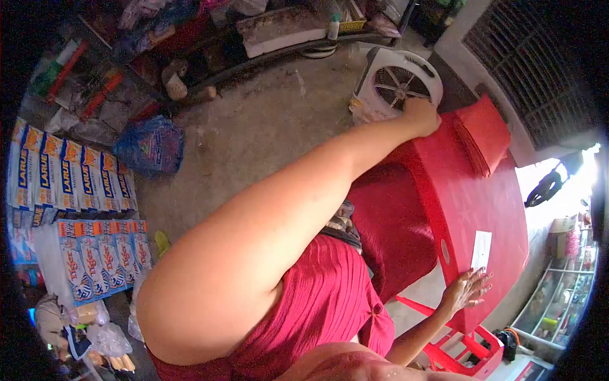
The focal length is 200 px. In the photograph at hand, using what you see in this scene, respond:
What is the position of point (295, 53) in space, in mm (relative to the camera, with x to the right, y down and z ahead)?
(-62, -802, 886)

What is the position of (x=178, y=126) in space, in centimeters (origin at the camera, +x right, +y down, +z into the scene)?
(-70.5, -38.0, 85.3)

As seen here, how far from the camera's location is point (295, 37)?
31.72 inches

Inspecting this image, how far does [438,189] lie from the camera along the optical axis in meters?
0.364

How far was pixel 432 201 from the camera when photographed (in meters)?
0.390

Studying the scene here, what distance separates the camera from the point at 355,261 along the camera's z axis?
0.702ft

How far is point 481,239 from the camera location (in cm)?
34.9

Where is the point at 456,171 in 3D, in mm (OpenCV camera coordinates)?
(352, -58, 359)

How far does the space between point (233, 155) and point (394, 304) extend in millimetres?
1144

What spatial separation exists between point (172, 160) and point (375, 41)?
51.83 inches

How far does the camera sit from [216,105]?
3.050ft

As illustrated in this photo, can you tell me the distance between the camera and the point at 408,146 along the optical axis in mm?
392

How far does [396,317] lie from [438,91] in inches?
44.94

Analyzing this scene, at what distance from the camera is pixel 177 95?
0.777 metres

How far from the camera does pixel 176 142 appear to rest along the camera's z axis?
830 millimetres
